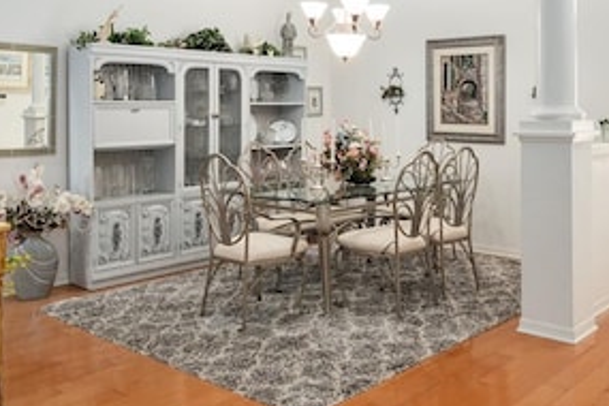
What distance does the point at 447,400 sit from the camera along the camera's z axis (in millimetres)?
3241

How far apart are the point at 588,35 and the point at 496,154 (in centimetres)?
135

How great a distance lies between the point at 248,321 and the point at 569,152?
2168mm

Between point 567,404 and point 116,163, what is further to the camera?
point 116,163

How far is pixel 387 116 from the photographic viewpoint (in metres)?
6.88

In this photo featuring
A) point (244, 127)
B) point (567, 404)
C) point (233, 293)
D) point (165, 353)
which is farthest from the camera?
point (244, 127)

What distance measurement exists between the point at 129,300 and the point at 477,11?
3.93 m

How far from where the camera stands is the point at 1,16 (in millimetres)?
4858

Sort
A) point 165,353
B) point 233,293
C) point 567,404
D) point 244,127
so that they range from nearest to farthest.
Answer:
point 567,404
point 165,353
point 233,293
point 244,127

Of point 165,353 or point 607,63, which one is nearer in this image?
point 165,353

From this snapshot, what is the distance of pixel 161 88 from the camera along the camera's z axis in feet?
18.4

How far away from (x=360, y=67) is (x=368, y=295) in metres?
3.06

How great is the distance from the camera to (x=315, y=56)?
7.15 meters

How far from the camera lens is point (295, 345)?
3.93 metres

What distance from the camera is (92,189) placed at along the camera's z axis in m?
5.18

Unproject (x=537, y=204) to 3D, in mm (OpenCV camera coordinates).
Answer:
(1369, -4, 3926)

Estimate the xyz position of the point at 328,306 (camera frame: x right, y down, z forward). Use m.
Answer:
(0.16, 0.64, 4.42)

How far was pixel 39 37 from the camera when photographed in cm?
509

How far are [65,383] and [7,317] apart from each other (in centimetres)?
128

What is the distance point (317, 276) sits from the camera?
5.37 m

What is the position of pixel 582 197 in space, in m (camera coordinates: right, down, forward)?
(1.63, -0.04, 3.91)

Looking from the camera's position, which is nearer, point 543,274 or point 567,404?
point 567,404

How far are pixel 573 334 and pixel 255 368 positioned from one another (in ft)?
5.91
